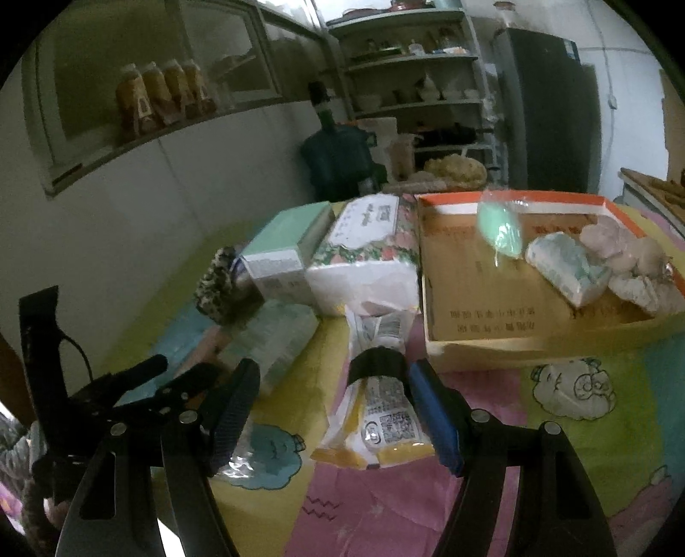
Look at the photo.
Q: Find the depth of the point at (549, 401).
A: The depth is 0.112 meters.
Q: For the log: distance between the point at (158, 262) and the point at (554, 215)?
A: Approximately 0.639 meters.
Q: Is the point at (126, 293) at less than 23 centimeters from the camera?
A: No.
